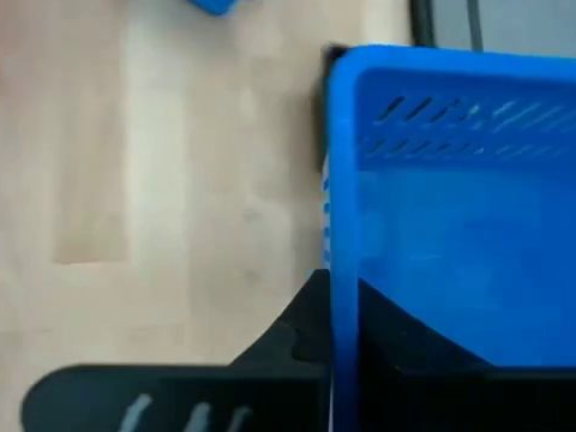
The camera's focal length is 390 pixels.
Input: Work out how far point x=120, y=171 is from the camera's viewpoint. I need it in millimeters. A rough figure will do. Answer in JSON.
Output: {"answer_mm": 302}
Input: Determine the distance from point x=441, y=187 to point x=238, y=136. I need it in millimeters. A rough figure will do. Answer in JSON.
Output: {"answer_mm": 224}
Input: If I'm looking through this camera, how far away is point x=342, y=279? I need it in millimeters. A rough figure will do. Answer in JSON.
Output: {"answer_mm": 78}
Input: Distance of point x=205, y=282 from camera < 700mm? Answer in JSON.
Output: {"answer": true}
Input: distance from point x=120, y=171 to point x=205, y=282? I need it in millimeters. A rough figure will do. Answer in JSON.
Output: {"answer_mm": 110}
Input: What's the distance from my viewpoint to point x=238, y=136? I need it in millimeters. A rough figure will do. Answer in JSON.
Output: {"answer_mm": 344}
